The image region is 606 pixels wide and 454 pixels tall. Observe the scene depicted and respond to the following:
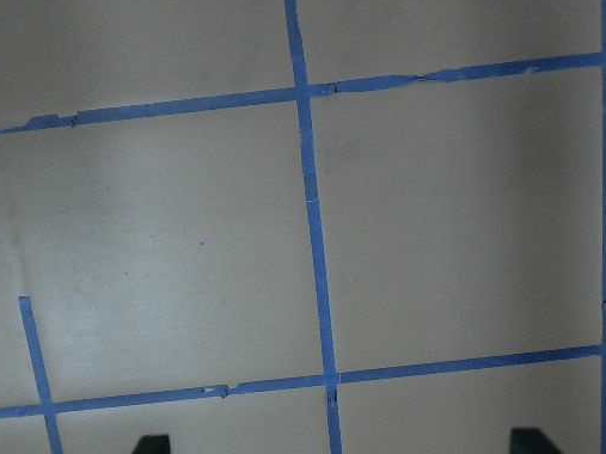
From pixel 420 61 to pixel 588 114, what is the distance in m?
0.140

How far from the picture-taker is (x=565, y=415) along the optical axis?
0.489m

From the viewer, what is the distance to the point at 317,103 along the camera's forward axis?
0.437m

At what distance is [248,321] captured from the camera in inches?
18.39

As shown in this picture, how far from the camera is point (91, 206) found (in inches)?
17.60

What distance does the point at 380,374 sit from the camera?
47.8cm

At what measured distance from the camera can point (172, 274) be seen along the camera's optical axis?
458 millimetres

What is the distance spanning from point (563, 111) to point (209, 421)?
39.0 centimetres

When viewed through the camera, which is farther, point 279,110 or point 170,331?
point 170,331

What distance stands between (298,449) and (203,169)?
0.852ft

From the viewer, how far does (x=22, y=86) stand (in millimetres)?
430

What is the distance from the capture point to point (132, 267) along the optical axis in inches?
17.97

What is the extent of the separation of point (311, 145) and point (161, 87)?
124 mm

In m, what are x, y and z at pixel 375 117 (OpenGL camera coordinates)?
(0.057, 0.086, -0.440)

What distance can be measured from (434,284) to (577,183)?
0.140m

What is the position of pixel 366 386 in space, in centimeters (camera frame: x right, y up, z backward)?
(5.5, -13.9, -48.0)

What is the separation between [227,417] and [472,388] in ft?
0.707

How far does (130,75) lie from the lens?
0.430 meters

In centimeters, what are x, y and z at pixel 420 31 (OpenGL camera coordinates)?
(8.9, 14.9, -43.0)

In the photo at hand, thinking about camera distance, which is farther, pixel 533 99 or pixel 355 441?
pixel 355 441

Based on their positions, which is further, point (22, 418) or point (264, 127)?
point (22, 418)
